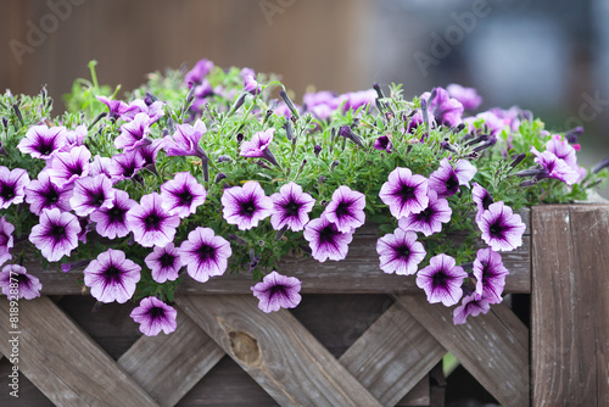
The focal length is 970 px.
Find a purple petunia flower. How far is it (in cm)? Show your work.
Location: (112, 277)
Endpoints: (84, 276), (140, 277)
Size in the image = √((140 - 84)² + (277 - 276)²) = 56 px
Physical size ≈ 4.9 cm
Depth = focal length · physical size / size in the image = 970 · 4.9 / 56 = 84.9 cm
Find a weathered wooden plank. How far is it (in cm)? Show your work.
Location: (322, 276)
Endpoints: (40, 279), (530, 268)
Size in the image = √((530 - 40)² + (279 - 268)²) = 490 px
Physical size ≈ 45.1 cm
Depth = focal length · physical size / size in the image = 970 · 45.1 / 490 = 89.3 cm
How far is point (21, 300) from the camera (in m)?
0.911
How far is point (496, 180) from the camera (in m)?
0.892
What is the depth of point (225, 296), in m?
0.907
